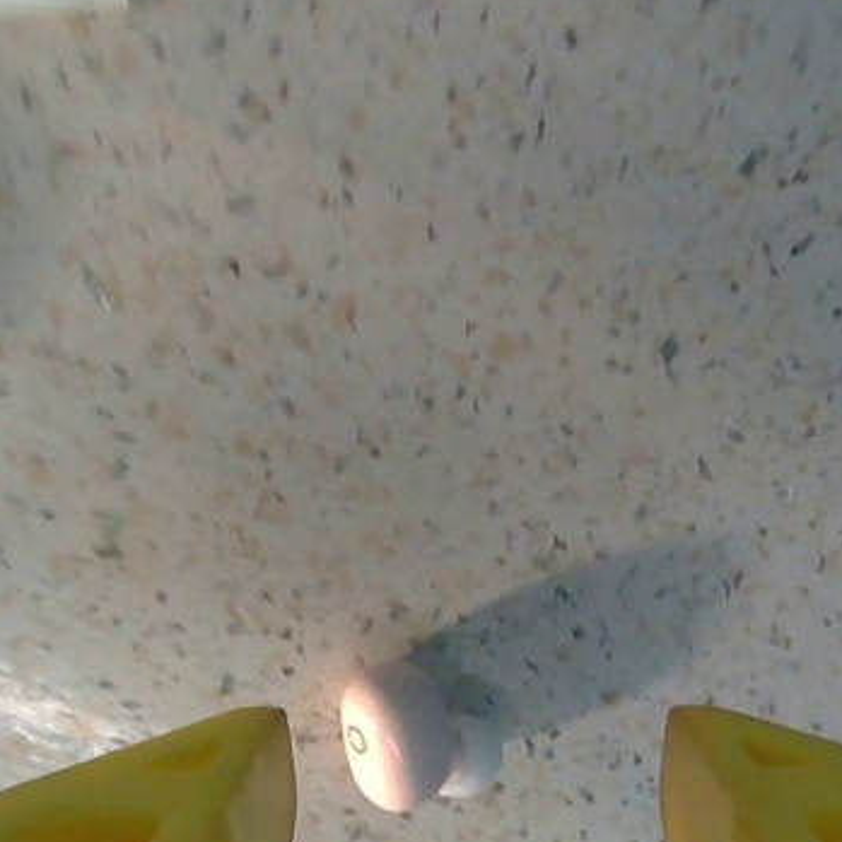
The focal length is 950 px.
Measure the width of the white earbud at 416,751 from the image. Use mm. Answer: Around 21 mm.
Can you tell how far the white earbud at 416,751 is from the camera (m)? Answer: Around 0.131 m.
